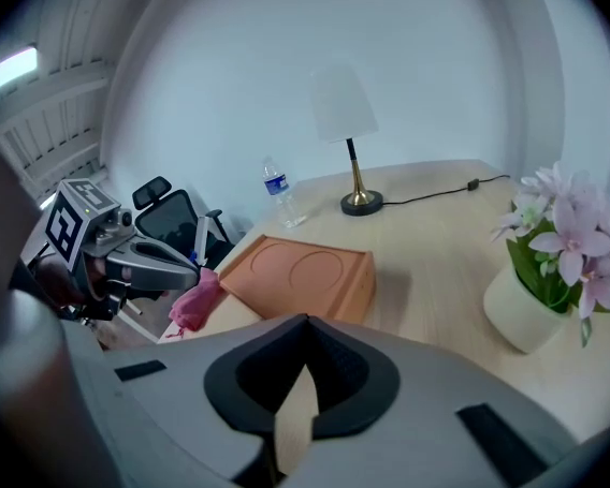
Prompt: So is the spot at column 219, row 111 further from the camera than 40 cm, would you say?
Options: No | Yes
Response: Yes

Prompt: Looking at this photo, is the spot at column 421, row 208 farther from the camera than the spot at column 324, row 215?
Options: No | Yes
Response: No

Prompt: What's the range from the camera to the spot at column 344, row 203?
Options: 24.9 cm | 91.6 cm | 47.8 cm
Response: 47.8 cm

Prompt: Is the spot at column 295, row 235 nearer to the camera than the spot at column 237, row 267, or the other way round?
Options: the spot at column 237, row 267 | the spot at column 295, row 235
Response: the spot at column 237, row 267

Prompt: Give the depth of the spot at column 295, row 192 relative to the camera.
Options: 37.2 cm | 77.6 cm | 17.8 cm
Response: 77.6 cm

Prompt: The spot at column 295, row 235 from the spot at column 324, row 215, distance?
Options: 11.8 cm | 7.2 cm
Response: 11.8 cm

